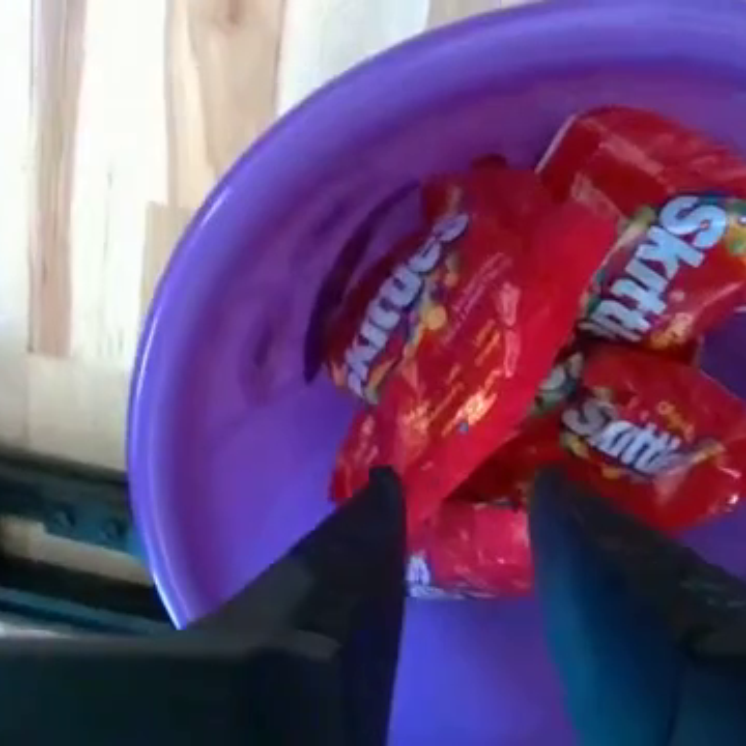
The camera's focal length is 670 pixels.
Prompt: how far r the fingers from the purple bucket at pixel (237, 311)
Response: 5.6 centimetres.

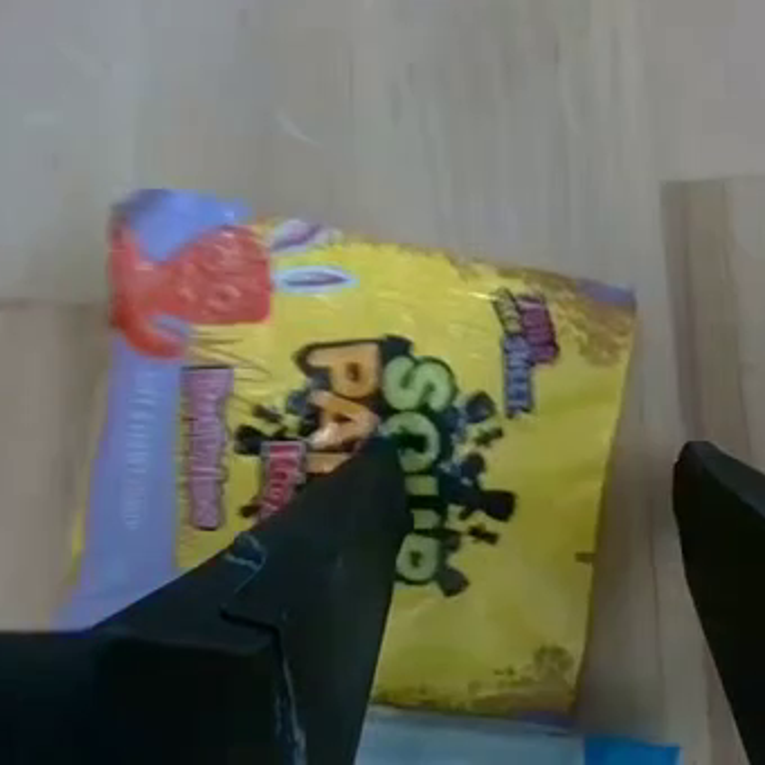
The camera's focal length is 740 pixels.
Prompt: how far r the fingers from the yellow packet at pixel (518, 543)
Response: 1.1 centimetres.

